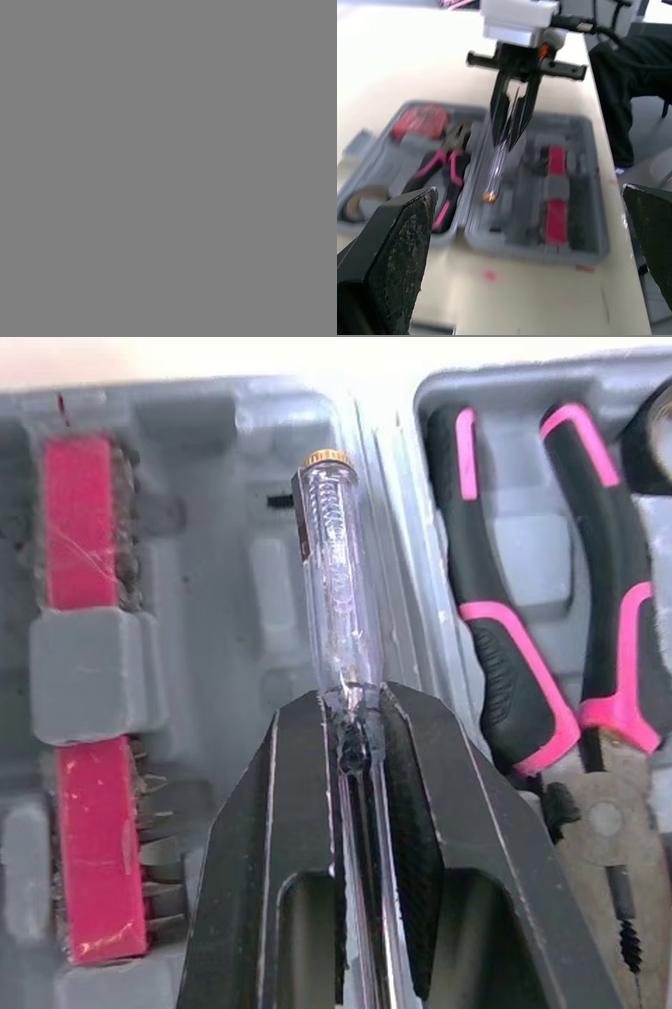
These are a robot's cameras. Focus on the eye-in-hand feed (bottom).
Query: Find the depth of the spot at pixel 61,609.
Result: 121mm
Query: Distance of the pink-handled pliers at 501,665 from the lens?
Result: 132mm
Query: Estimate the distance between the camera and the spot at pixel 244,813.
Result: 65mm
